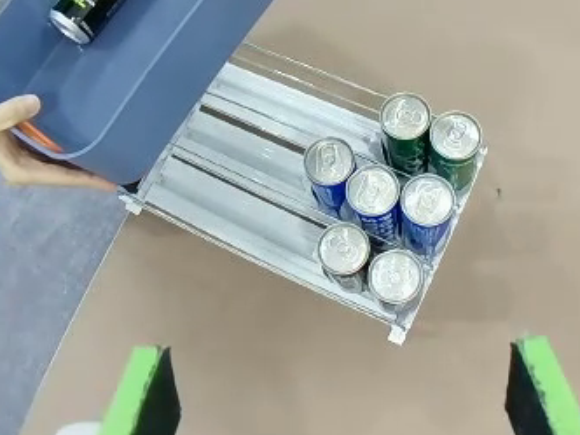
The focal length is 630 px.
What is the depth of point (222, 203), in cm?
75.3
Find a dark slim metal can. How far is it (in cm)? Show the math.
Pixel: (455, 131)
Edges: (430, 151), (479, 151)
Apparent span = 479 − 430 = 49 px
Physical span ≈ 4.8 cm
Depth = focal length × physical span ÷ apparent span = 630 × 4.8 ÷ 49 = 61.7 cm
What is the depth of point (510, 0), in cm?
82.1
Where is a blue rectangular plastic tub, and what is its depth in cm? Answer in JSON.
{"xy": [179, 30], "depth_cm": 48.8}
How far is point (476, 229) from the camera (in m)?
0.718
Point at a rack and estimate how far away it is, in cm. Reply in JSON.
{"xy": [229, 180], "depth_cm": 76.3}
